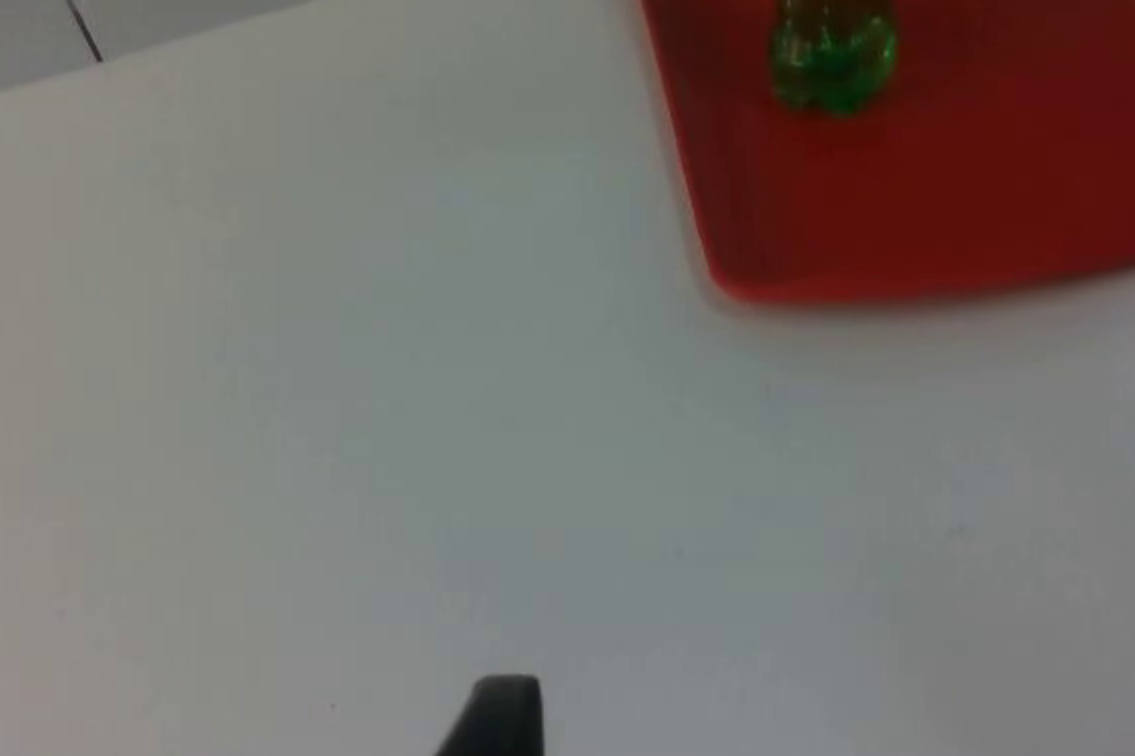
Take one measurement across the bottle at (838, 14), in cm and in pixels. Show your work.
True size ~ 5.2 cm
Edge pixels: (779, 13), (891, 15)
Size in the image = sqrt((891 - 779)**2 + (15 - 13)**2) = 112 px
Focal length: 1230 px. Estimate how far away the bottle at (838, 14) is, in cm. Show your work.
Depth = focal length * true size / size in the image = 1230 * 5.2 / 112 = 57.1 cm
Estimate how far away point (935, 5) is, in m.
0.655
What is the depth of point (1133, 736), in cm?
40.4
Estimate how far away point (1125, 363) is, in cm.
49.8
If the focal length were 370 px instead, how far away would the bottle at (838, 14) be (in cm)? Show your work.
Depth = focal length * true size / size in the image = 370 * 5.2 / 112 = 17.2 cm
